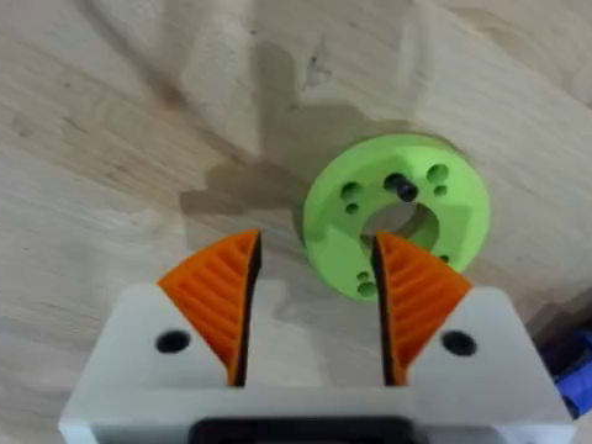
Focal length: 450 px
Question: From the camera, how far is the puck at pixel 444,228? Roughly is fine. Write numbers in words.
Answer: Nine inches

Question: What's the length of the vector from the spot at pixel 201,178 to the spot at pixel 84,184? Roughly is fine. Write numbers in words.
Answer: Two inches

Question: How far into the scene is the spot at pixel 539,48, counting from the camera? Roughly is fine. Write numbers in words.
Answer: Eight inches

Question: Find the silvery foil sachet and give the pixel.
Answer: Not in the image

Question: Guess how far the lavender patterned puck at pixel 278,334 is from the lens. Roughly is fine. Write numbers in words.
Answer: No lavender patterned puck in view

